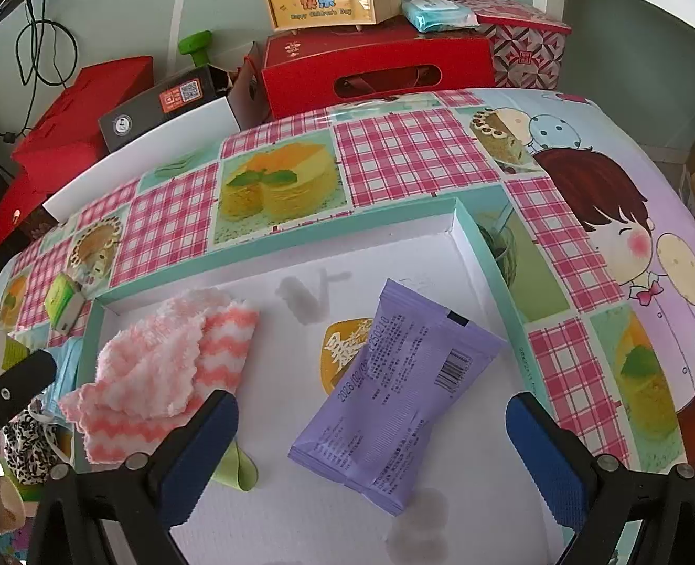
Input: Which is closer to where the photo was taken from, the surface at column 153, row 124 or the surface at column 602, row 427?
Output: the surface at column 602, row 427
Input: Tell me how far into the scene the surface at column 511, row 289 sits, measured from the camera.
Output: 18.0cm
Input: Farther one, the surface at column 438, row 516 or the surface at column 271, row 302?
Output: the surface at column 271, row 302
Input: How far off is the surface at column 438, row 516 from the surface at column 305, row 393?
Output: 9.7cm
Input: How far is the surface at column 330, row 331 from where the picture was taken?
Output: 16.6cm
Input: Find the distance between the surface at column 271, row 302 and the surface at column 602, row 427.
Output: 21.4cm
